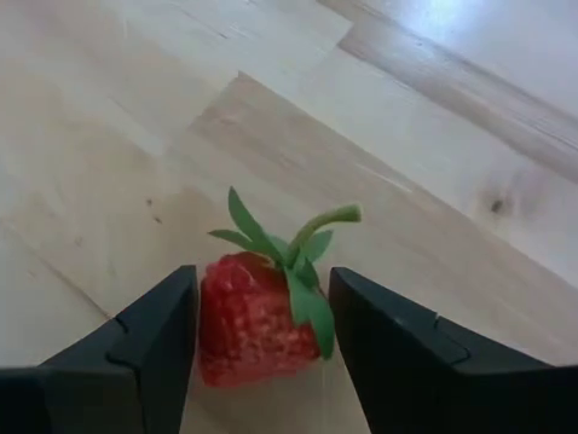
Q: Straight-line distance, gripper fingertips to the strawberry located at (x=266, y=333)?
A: Distance is 0.7 in.
